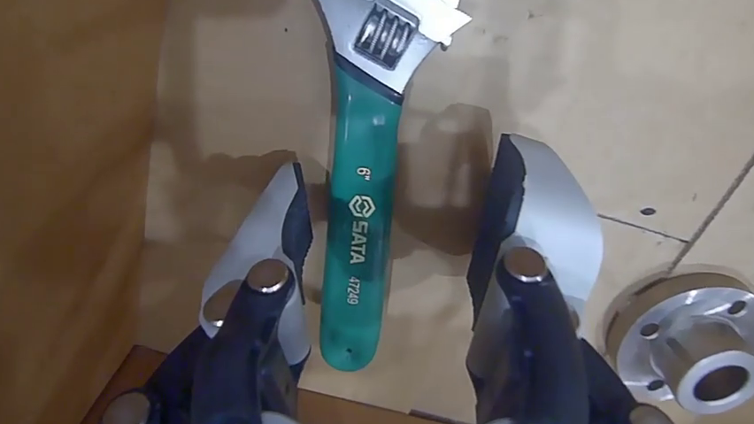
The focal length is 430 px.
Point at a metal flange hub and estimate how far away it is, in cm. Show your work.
Position in the image: (692, 340)
Edges: (684, 271), (691, 412)
Apparent size = sqrt((691 - 684)^2 + (412 - 271)^2) = 141 px
True size: about 4.9 cm
Distance = focal length * true size / apparent size = 430 * 4.9 / 141 = 14.9 cm
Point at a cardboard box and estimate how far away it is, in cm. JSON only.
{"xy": [9, 73], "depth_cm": 6.8}
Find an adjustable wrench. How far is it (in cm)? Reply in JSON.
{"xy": [379, 111], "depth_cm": 11.6}
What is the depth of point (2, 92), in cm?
6.7
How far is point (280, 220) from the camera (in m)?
0.103
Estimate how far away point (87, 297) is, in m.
0.115
